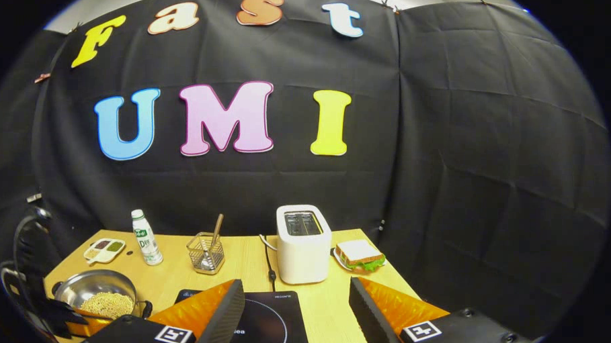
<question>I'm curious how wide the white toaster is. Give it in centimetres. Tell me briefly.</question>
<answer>Just about 12.4 centimetres.</answer>
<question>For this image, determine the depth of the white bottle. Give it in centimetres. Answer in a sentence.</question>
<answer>I'd say 51.9 centimetres.</answer>
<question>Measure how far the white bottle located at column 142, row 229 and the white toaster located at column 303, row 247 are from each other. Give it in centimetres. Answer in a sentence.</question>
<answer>I get 47.9 centimetres.</answer>
